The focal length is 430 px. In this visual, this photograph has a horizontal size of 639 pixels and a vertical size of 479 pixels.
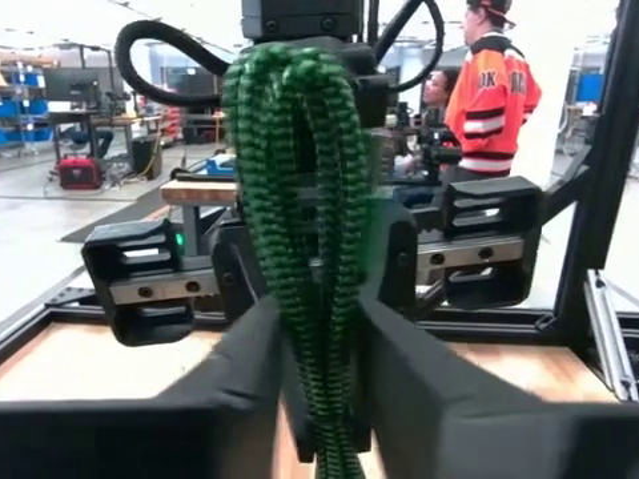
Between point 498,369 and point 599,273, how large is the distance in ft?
0.579

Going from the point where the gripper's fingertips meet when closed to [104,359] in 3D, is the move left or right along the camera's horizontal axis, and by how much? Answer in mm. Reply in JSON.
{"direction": "left", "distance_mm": 279}

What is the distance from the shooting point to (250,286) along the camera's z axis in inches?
6.85

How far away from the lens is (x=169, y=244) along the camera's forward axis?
19.3cm

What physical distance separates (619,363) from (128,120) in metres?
5.519

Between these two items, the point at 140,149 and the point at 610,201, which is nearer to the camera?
the point at 610,201

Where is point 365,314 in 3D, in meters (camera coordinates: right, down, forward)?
(0.010, 0.016, 0.095)

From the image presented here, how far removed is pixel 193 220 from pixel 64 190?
4.115 metres

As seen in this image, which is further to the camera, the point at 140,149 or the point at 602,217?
the point at 140,149

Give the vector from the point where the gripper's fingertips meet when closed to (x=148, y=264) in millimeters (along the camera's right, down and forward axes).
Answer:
(-82, -9, 84)

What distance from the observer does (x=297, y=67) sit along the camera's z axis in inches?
3.42

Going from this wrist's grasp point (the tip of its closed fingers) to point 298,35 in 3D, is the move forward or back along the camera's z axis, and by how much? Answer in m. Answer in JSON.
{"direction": "forward", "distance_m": 0.092}

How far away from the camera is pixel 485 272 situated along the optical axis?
187 mm

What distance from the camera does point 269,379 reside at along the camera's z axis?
0.075m

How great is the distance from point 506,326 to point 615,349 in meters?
0.123

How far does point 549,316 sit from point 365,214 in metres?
0.611

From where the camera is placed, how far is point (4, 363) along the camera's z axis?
0.509m

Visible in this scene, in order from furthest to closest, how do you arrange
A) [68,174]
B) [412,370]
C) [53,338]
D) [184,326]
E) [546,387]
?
[68,174]
[53,338]
[546,387]
[184,326]
[412,370]

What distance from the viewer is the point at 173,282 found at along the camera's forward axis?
0.192 m

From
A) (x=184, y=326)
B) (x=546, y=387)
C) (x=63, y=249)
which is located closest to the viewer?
(x=184, y=326)

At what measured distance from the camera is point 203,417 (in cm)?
3.9

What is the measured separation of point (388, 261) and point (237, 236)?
0.060 meters

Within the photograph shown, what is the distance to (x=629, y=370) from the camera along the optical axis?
0.513m

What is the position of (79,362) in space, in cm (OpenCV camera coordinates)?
(-30.7, 15.7, 52.5)

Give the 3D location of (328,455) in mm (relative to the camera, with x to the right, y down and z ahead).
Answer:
(2, 56, 111)

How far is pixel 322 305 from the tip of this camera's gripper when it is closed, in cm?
0.9

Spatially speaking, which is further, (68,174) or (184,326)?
(68,174)
